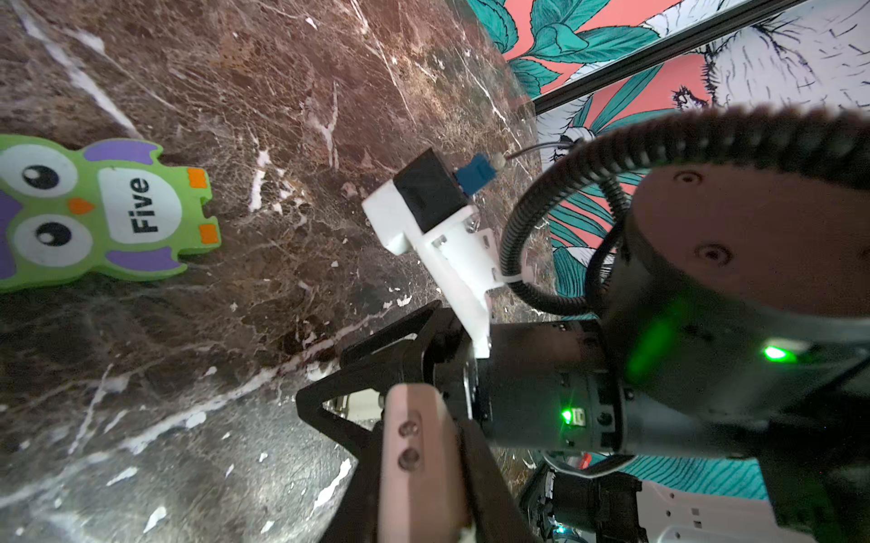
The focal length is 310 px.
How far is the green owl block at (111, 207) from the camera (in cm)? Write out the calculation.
Real span ≈ 5.1 cm
Opposite edges: (111, 138), (111, 276)
Apparent span = 276 − 138 = 138 px
Distance from the camera = focal length × real span / apparent span = 310 × 5.1 / 138 = 11.5 cm
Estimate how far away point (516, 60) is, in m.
0.697
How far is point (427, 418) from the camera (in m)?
0.080
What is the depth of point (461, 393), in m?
0.115
